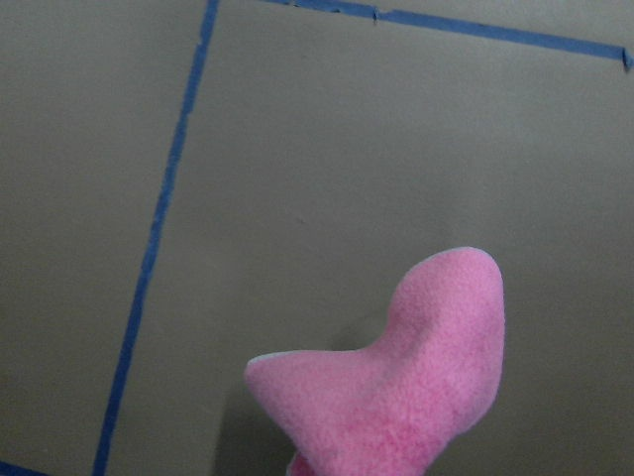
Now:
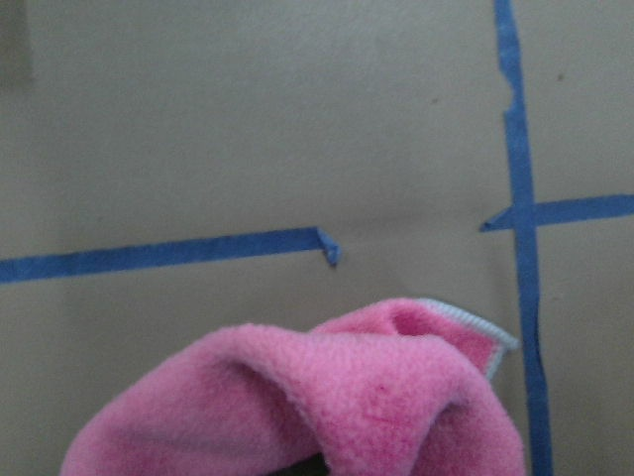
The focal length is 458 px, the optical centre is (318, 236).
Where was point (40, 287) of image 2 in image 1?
[461, 35]
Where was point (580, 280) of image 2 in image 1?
out of view
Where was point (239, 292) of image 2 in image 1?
[568, 68]
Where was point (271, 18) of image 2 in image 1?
out of view
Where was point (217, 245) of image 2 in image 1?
[564, 39]
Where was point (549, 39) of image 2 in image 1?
out of view
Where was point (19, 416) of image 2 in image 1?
[425, 100]
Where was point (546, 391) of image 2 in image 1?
out of view
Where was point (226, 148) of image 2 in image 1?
out of view
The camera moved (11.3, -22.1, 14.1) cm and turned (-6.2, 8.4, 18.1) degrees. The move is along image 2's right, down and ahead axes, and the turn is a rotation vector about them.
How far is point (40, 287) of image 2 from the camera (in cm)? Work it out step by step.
Same point in image 1: (461, 35)
Lens distortion: small
Without the rotation = (461, 35) rotated by (6.2, -8.4, -18.1) degrees = (319, -47)
Parallax in y = -47 - 287 = -334 px
Pixels from centre = -47 - 236 = -283 px
Depth = (focal length * move down - pixels from centre * move ahead) / parallax = (458 * (-22.1) - (-283) * 14.1) / (-334) = (-10121.8 - (-3990.3)) / (-334) = -6131.5 / (-334) = 18.4 cm
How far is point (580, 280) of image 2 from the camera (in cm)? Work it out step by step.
Same point in image 1: out of view, so can't triangulate
Estimated depth: about 19.8 cm
